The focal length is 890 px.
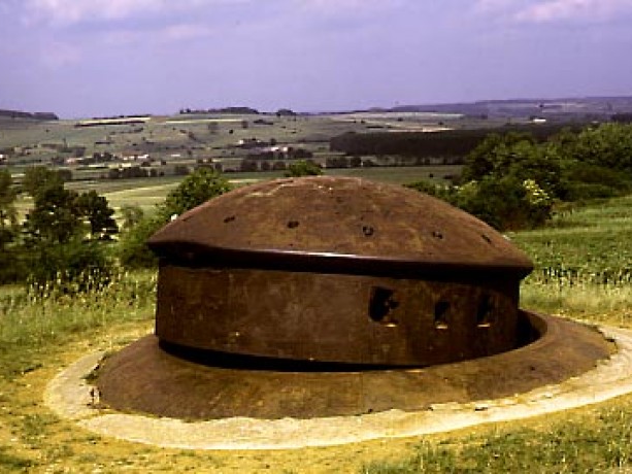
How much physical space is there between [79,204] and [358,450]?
86.6ft

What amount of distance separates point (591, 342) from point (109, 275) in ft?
34.2

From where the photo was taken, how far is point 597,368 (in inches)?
282

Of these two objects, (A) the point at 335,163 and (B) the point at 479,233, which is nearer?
(B) the point at 479,233

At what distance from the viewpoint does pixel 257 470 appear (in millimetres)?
5270

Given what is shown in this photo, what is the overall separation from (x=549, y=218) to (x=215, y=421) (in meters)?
26.5

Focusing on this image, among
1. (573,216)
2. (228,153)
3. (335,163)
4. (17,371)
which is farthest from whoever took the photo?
(228,153)

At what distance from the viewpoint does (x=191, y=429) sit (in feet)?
20.0

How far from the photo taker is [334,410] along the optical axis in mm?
6175

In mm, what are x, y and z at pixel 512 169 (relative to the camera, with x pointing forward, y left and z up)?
(38523, -8567, 2938)

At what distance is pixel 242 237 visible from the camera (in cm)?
664

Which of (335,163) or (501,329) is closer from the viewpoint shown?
(501,329)

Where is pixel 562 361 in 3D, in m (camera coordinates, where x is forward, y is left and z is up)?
(7.07, -1.97, -0.99)

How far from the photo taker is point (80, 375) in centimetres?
803

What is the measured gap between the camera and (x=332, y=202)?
703 centimetres

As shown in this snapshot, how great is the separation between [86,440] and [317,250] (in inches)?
81.4

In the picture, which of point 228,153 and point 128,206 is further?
point 228,153

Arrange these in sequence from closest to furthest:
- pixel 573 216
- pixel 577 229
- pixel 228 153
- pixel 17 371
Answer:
pixel 17 371
pixel 577 229
pixel 573 216
pixel 228 153

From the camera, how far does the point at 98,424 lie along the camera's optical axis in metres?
6.47

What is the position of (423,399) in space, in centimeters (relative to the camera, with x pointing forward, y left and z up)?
(625, -76, -114)

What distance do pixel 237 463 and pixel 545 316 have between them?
14.0ft

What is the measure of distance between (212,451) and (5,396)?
2.83 m

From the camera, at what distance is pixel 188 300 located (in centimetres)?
691
